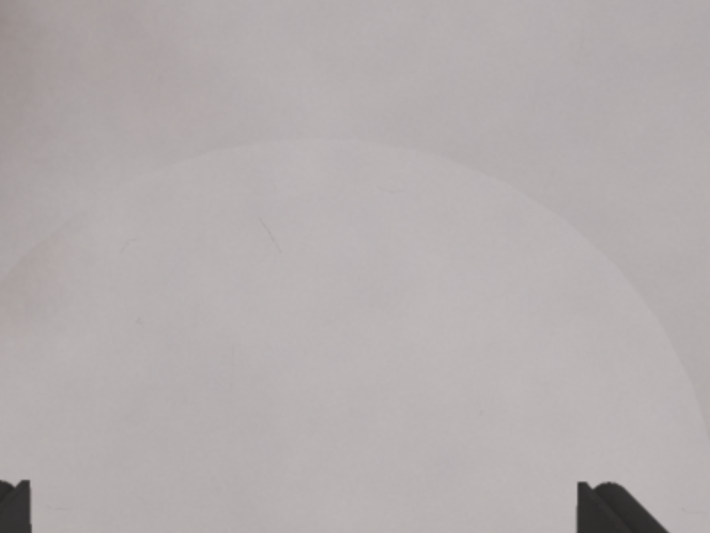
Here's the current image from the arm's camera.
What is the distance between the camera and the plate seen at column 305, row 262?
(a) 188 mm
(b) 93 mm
a

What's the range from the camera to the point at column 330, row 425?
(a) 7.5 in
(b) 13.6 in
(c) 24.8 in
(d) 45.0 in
a

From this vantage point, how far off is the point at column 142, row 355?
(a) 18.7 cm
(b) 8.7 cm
a

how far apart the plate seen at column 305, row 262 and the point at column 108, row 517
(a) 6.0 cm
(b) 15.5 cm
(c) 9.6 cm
a

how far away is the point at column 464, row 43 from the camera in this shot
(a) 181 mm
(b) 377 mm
a

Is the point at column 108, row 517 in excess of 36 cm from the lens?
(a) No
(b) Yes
a

